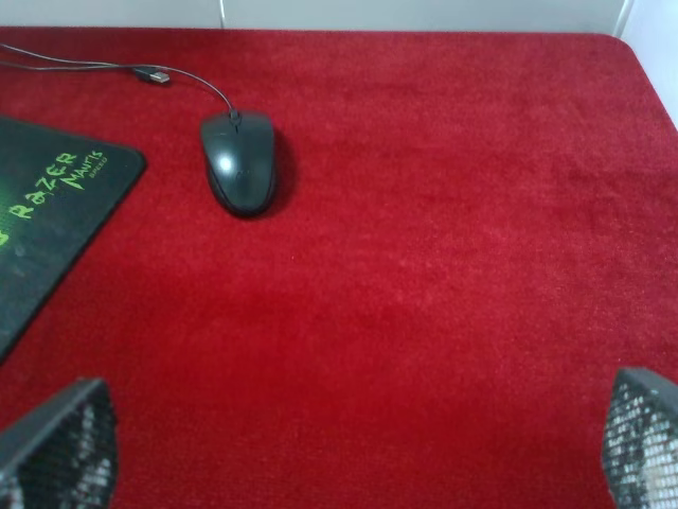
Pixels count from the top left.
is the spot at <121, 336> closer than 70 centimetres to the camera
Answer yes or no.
yes
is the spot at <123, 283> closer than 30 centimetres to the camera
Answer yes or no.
no
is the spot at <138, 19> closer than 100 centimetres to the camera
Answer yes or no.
yes
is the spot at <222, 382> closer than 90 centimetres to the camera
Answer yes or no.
yes
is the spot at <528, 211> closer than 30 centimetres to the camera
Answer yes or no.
no
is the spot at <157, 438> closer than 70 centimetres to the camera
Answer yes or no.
yes
